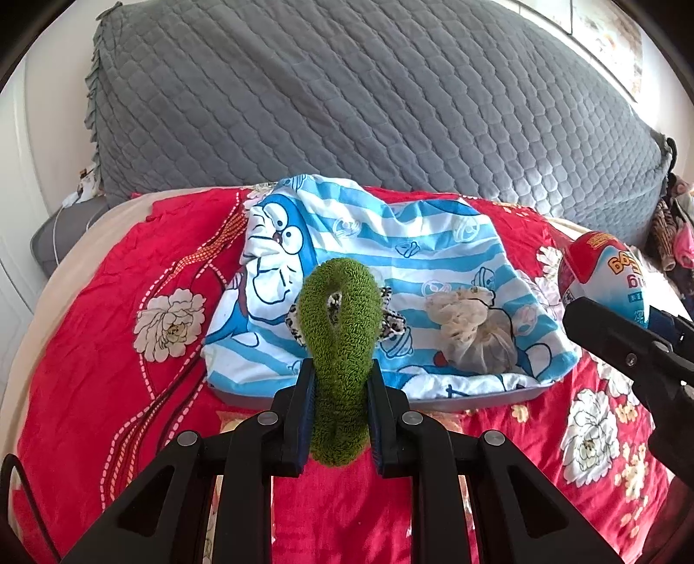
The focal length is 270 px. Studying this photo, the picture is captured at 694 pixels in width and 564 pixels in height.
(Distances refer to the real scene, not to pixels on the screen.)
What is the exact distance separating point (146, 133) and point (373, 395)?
26.77 inches

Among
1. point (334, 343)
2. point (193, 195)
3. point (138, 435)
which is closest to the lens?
point (334, 343)

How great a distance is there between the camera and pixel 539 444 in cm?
17.0

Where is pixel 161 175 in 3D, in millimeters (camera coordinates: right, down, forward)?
(-421, -281, 468)

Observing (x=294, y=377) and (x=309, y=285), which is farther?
(x=294, y=377)

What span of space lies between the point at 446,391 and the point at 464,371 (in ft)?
0.141

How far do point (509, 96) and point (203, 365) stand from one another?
74.7 cm

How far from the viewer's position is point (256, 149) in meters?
0.473

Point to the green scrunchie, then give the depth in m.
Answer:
(338,347), 0.107 m

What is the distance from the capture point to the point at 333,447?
100mm

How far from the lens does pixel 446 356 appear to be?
223 millimetres

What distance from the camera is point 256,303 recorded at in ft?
0.850

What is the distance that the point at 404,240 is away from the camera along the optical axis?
12.39 inches

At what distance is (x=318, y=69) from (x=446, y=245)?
42.0cm

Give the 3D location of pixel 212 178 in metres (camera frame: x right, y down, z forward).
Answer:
(-0.287, -0.261, 0.497)

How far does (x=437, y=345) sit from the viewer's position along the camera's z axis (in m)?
0.248

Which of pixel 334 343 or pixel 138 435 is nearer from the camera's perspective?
pixel 334 343

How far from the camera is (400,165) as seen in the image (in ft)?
1.665

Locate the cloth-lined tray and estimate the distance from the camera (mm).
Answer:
[499,397], 184 mm
